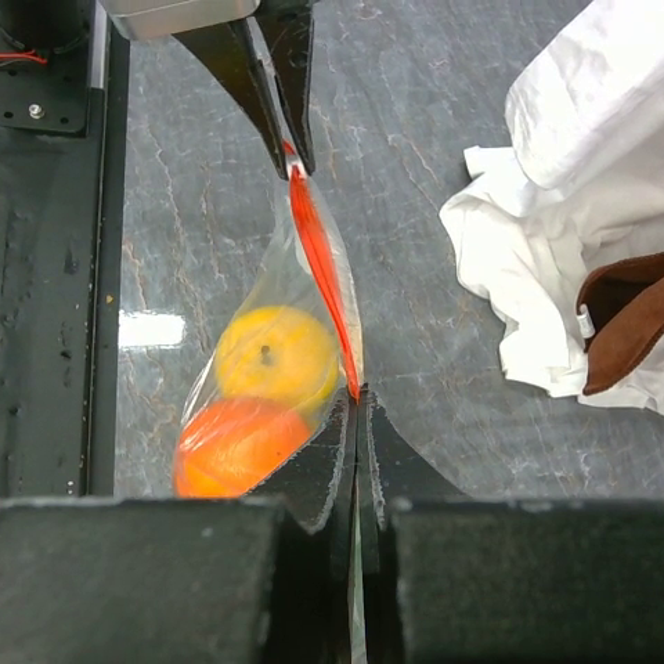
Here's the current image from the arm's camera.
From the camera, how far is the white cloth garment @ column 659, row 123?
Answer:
35.2 cm
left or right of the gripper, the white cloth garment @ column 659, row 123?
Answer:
right
